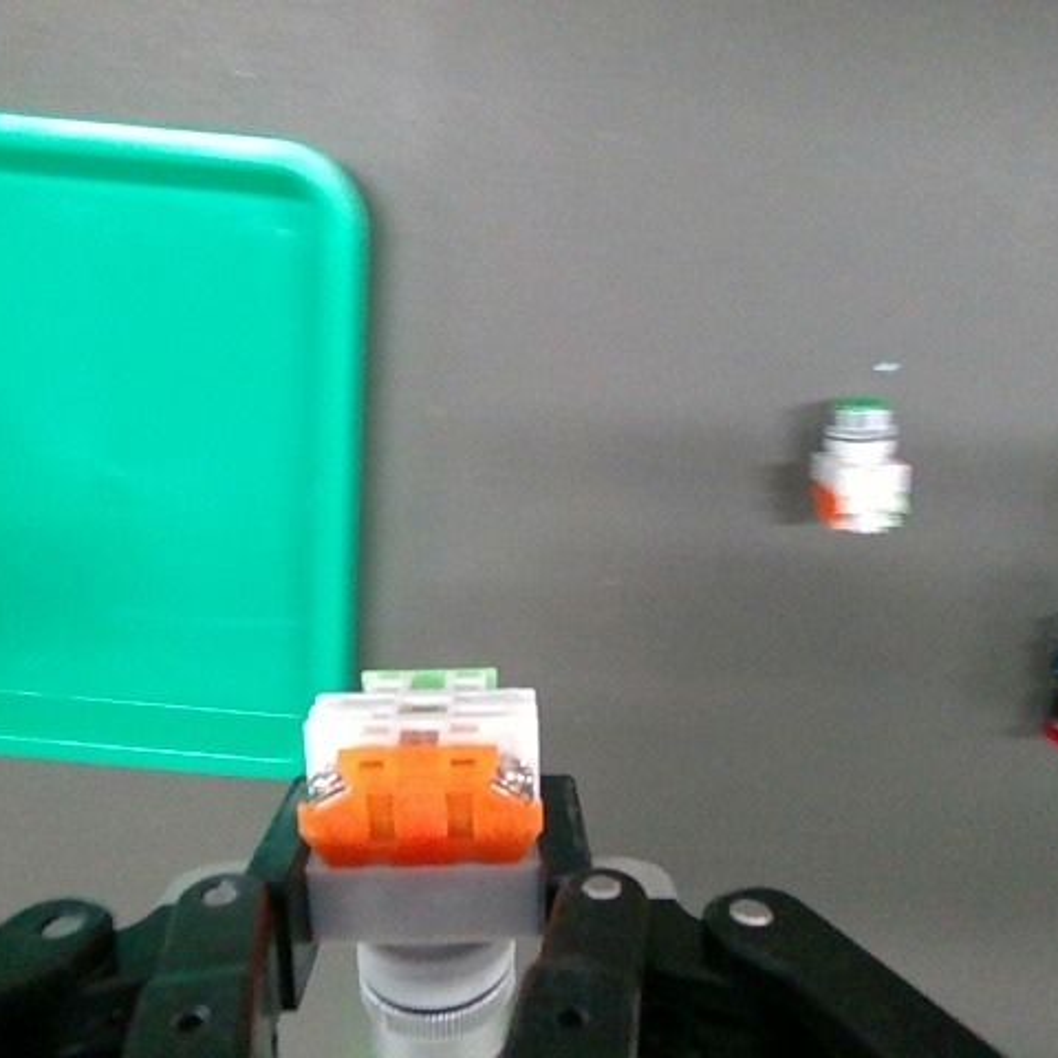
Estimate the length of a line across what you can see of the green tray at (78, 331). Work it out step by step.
True size: about 32.9 cm
Edge pixels: (52, 756), (74, 122)
Apparent size = sqrt((74 - 52)^2 + (756 - 122)^2) = 634 px
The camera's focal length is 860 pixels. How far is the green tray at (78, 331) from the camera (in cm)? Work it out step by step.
Distance = focal length * true size / apparent size = 860 * 32.9 / 634 = 44.6 cm
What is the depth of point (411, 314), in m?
0.42
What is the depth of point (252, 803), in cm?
52.2
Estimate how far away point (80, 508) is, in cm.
45.6
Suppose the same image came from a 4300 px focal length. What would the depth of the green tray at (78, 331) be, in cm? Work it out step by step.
Distance = focal length * true size / apparent size = 4300 * 32.9 / 634 = 223.1 cm
